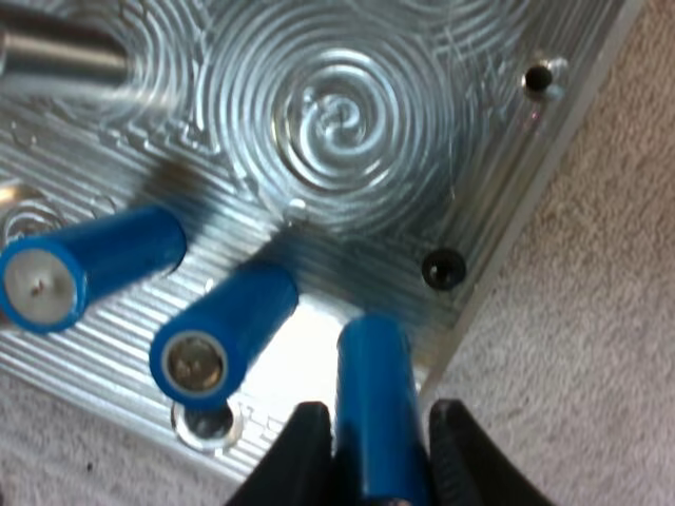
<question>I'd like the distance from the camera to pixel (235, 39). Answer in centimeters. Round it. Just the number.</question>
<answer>15</answer>
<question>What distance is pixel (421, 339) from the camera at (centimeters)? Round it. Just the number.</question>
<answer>16</answer>
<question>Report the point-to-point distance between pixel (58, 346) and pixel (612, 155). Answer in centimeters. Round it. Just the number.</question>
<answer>17</answer>
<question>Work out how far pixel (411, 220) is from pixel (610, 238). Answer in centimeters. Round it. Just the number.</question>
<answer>9</answer>
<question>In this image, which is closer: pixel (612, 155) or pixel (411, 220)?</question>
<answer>pixel (411, 220)</answer>
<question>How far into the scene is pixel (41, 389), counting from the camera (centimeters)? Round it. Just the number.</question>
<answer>18</answer>
